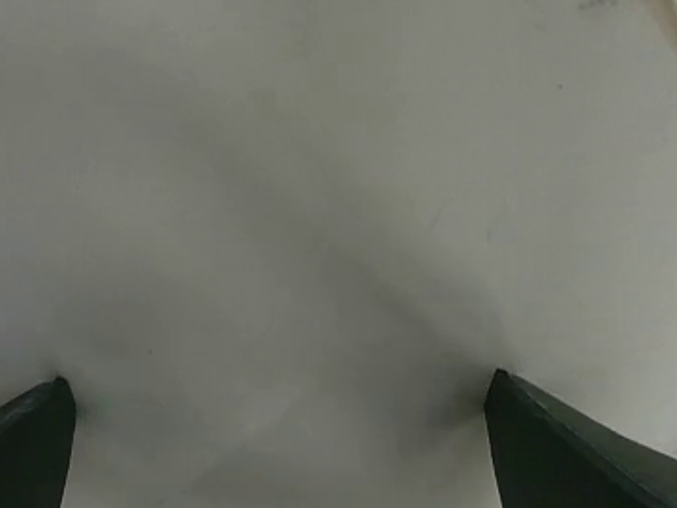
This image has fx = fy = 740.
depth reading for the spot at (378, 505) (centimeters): 16.8
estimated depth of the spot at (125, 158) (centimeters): 13.2
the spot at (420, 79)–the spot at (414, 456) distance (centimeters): 8.2
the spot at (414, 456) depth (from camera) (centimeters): 16.5
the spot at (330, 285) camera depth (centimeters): 14.7
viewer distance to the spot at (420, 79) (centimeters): 13.9
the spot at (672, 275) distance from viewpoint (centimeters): 16.2
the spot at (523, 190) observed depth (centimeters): 15.0
